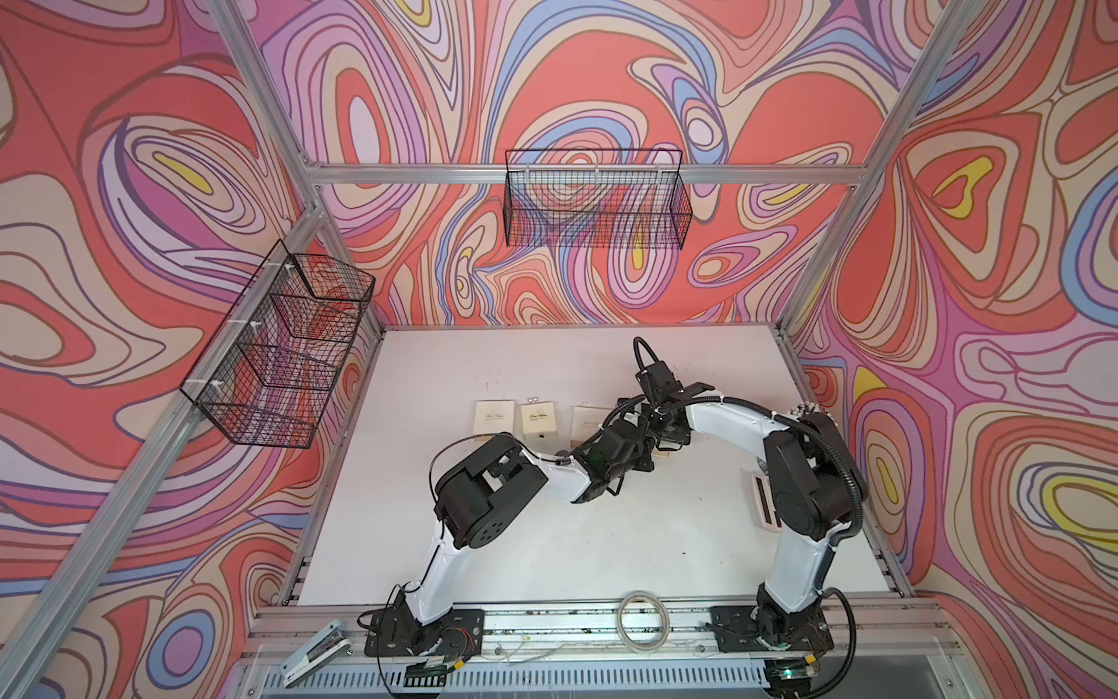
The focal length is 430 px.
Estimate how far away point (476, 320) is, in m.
1.240
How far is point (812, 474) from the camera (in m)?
0.508
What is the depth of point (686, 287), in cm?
116.8
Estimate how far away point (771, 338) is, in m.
1.209
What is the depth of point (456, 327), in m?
1.257
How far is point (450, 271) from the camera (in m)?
1.120
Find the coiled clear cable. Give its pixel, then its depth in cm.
(667, 618), 74.1 cm
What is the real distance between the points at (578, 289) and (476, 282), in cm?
27.8
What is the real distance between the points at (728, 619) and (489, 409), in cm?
63.3
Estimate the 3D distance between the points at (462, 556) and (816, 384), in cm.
100.6
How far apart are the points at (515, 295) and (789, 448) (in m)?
0.838
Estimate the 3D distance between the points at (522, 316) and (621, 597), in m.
0.766
